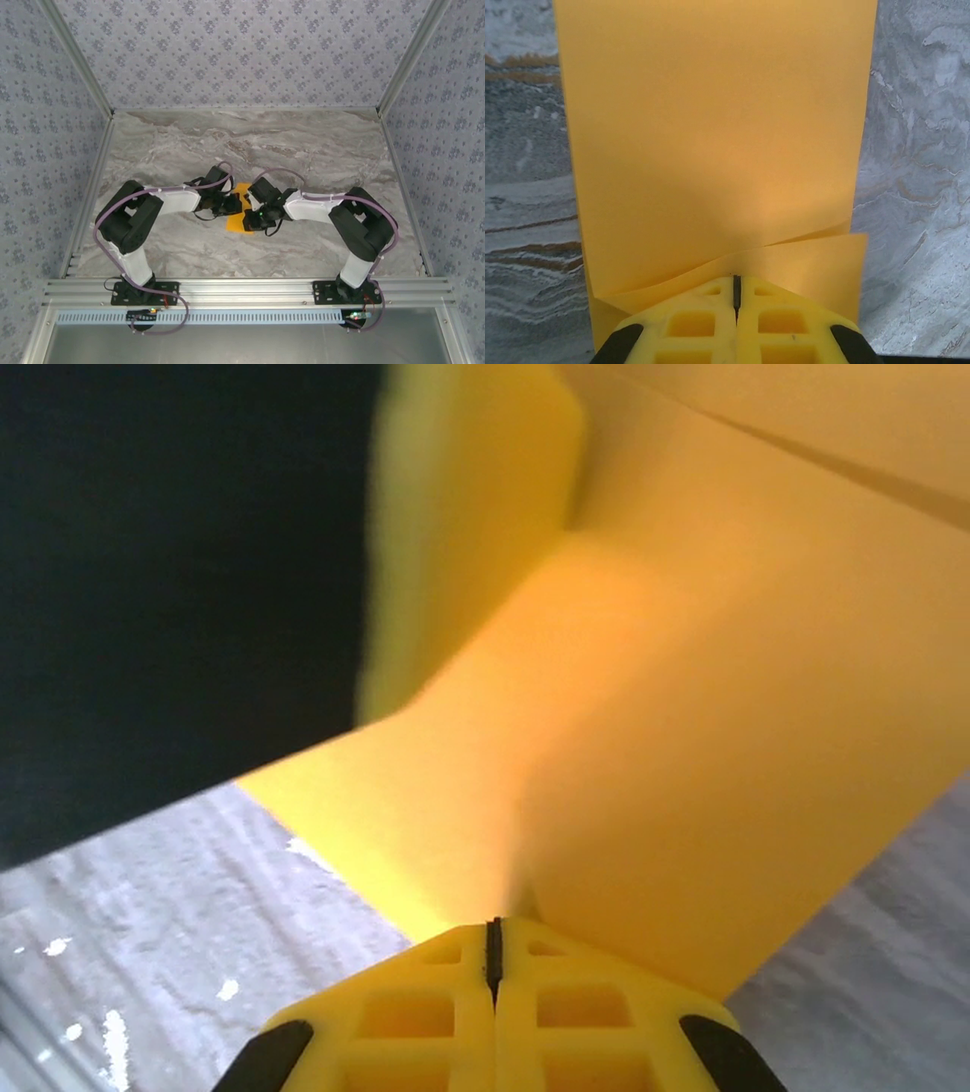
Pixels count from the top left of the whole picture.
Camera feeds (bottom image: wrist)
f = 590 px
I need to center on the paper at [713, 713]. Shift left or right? Right.
